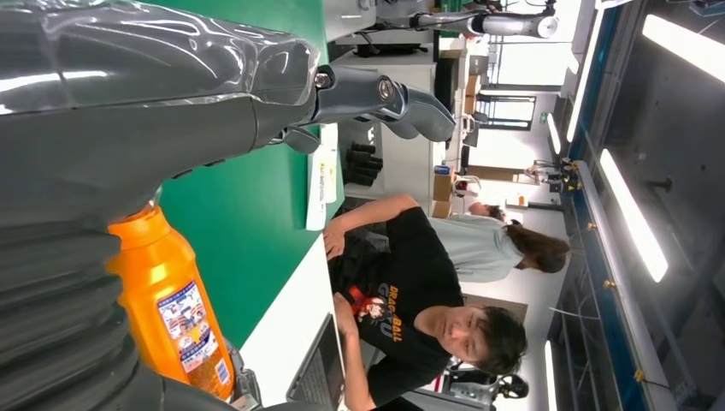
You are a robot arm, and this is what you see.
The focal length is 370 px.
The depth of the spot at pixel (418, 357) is 46.9in.
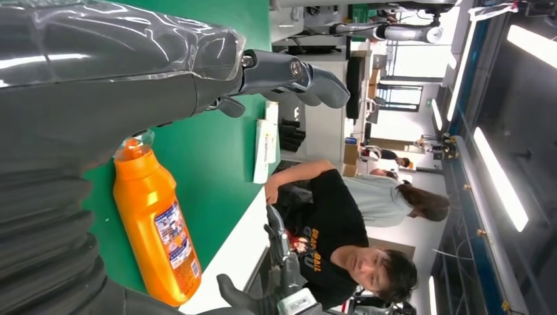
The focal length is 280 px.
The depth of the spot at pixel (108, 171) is 15.7in.
